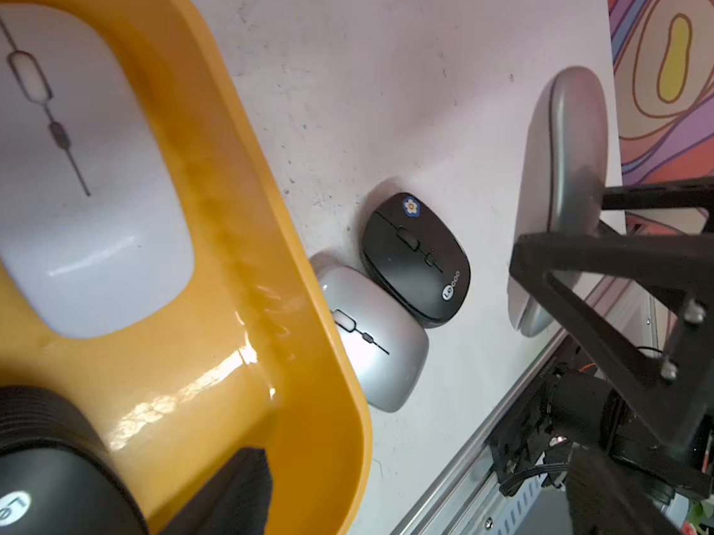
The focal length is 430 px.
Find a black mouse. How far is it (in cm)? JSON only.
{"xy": [415, 258], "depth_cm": 26.2}
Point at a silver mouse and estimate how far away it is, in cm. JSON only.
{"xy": [385, 340], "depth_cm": 25.0}
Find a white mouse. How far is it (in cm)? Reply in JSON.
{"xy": [18, 87], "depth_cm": 13.4}
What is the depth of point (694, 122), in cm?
51.7
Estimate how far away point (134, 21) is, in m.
0.15
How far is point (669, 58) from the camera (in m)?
0.51
